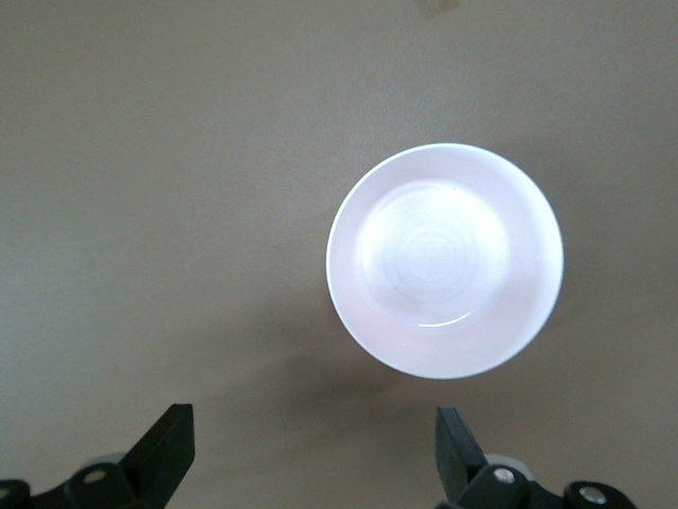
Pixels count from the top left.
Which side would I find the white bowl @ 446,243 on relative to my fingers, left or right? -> Right.
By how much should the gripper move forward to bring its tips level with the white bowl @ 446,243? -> Roughly 3.5 inches.
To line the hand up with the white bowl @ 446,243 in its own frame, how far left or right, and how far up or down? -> Right 2.9 inches, up 2.5 inches.
